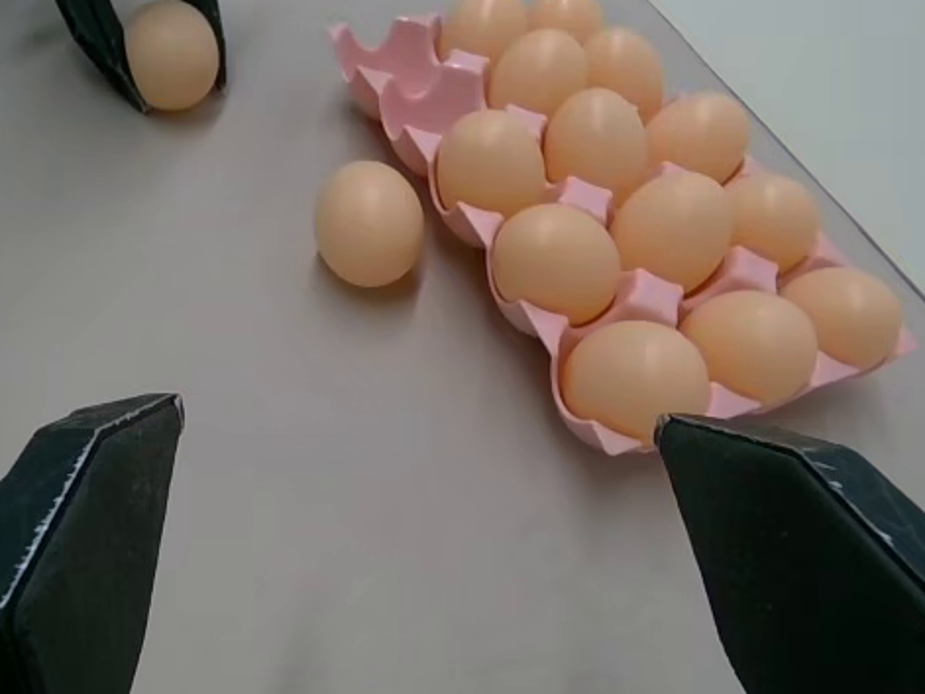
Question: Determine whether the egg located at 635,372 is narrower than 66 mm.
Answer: yes

